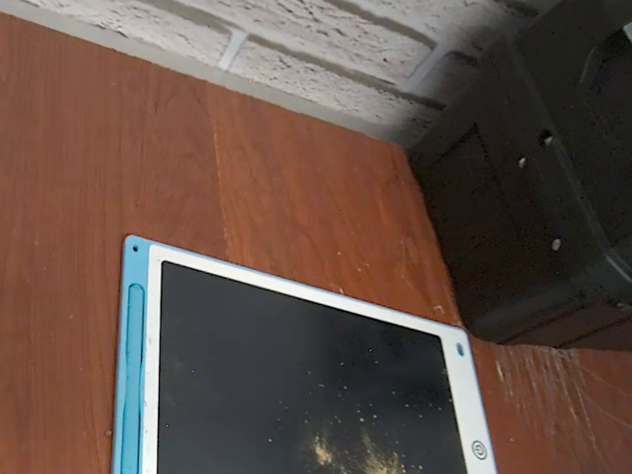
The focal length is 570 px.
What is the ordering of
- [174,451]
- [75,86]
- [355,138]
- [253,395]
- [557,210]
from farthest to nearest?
[355,138], [557,210], [75,86], [253,395], [174,451]

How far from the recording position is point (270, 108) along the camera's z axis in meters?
0.501

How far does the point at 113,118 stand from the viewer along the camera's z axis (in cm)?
39.1

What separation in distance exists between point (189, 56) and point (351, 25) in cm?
13.2

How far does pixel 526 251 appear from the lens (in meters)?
0.466

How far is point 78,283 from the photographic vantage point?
12.21 inches

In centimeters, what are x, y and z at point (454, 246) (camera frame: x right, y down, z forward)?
(10.2, 1.2, 51.7)

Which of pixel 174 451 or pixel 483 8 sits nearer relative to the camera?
pixel 174 451

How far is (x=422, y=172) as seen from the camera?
0.557 meters

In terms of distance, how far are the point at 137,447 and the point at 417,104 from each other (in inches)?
16.96

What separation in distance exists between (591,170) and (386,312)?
14.5 cm

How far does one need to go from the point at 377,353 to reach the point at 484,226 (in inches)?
5.28

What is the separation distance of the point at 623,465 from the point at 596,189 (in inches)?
9.17

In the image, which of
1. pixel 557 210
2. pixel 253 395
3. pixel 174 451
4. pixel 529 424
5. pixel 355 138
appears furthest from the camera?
pixel 355 138

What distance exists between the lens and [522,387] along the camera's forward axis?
50.7 cm

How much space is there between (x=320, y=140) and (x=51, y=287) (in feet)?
0.911

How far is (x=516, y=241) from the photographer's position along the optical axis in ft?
1.553

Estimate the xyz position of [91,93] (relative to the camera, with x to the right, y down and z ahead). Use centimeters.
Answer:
(-15.4, -9.3, 39.1)

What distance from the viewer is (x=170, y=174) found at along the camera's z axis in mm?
398

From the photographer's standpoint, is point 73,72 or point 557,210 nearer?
point 73,72

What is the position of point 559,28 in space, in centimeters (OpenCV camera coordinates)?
(14.9, -12.3, 48.0)

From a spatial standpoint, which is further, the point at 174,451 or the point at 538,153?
the point at 538,153

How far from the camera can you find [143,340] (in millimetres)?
314
